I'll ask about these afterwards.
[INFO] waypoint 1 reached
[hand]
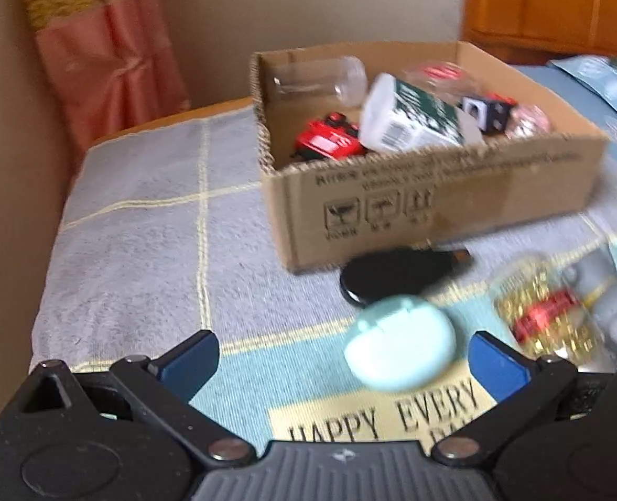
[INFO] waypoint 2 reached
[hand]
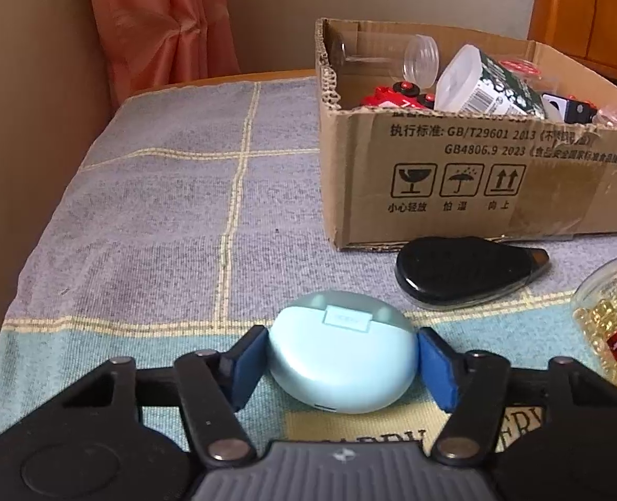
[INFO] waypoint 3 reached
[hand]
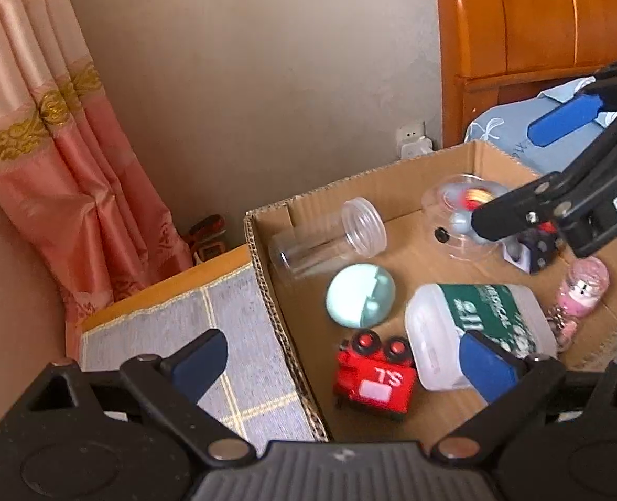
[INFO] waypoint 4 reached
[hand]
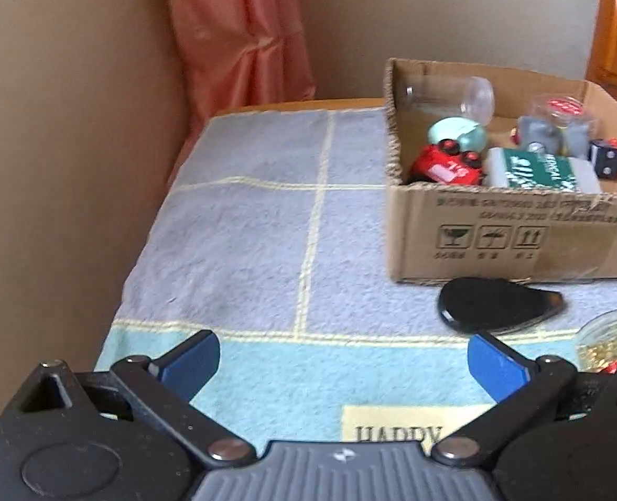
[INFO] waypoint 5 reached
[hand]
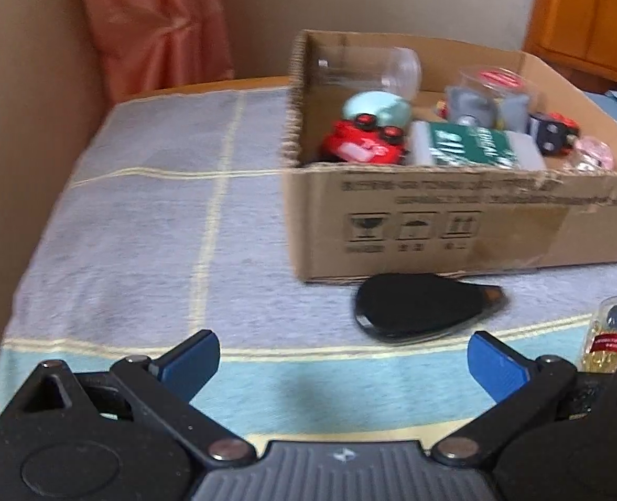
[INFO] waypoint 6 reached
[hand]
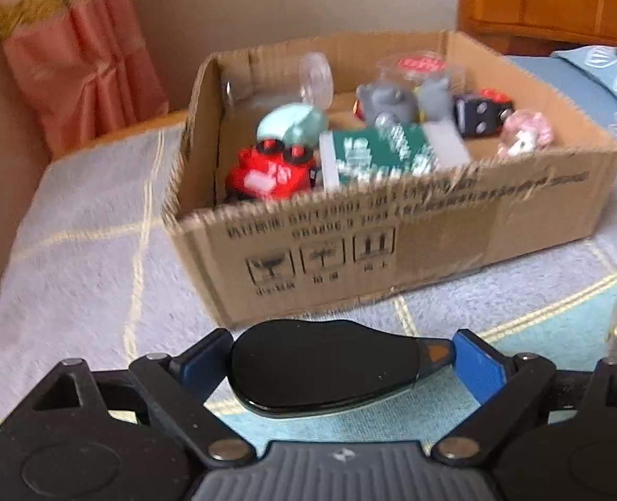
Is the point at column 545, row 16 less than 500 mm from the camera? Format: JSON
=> {"result": false}
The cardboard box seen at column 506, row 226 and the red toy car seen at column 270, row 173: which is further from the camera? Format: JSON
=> {"result": "red toy car"}
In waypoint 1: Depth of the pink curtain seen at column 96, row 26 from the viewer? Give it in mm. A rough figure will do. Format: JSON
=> {"result_mm": 485}
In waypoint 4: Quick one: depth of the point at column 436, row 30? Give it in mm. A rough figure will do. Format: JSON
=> {"result_mm": 806}
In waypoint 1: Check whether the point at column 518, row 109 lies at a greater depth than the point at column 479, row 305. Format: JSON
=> {"result": true}
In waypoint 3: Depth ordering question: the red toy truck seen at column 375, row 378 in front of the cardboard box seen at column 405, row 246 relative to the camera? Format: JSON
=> {"result": true}
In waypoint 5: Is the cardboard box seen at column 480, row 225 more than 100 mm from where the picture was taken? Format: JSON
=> {"result": true}
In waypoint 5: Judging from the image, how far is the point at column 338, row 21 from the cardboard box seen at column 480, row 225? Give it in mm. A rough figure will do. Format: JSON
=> {"result_mm": 819}
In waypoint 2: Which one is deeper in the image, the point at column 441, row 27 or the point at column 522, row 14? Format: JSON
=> {"result": "point at column 522, row 14"}
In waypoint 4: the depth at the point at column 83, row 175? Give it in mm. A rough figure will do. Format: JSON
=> {"result_mm": 475}
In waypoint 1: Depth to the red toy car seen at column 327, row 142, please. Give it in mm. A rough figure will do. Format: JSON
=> {"result_mm": 275}
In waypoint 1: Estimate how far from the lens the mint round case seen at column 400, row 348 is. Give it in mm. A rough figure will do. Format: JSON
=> {"result_mm": 185}
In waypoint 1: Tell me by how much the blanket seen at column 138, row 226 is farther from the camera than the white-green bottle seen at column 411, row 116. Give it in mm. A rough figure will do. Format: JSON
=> {"result_mm": 55}
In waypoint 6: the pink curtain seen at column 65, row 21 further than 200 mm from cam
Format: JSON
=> {"result": true}
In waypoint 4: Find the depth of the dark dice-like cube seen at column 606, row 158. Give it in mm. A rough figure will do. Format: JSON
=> {"result_mm": 269}
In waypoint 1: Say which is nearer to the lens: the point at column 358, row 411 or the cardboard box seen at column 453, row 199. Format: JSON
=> {"result": "point at column 358, row 411"}
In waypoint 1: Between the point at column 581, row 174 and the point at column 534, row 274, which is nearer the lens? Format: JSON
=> {"result": "point at column 534, row 274"}
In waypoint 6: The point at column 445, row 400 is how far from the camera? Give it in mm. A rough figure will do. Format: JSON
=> {"result_mm": 169}
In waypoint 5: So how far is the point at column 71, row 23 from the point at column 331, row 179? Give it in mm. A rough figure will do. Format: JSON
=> {"result_mm": 622}
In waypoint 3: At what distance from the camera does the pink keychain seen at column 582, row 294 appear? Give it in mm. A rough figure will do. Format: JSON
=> {"result_mm": 226}
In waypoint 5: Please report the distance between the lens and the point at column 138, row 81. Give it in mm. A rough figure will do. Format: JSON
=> {"result_mm": 592}
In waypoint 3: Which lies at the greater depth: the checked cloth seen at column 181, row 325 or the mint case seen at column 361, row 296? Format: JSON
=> {"result": "checked cloth"}
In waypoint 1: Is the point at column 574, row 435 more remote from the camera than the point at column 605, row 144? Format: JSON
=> {"result": false}
